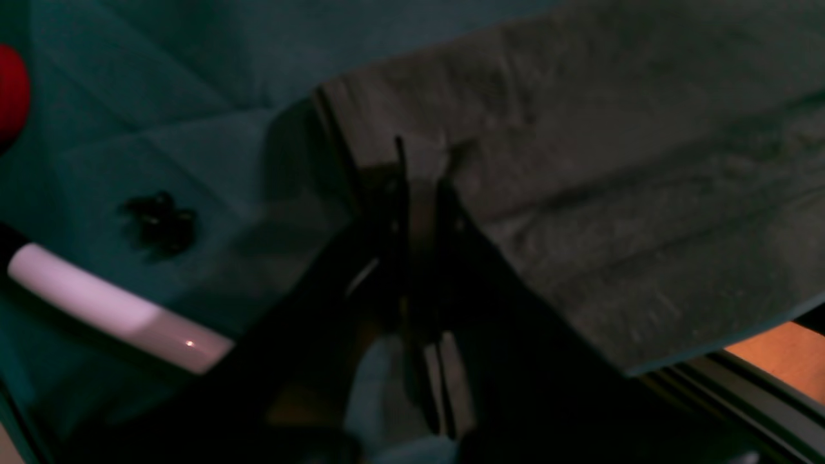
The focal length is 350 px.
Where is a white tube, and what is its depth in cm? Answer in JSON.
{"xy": [113, 310], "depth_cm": 13.8}
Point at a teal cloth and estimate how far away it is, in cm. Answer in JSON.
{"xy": [176, 79], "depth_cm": 13.6}
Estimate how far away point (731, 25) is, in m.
0.152
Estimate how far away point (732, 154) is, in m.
0.165
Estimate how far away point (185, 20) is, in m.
0.132
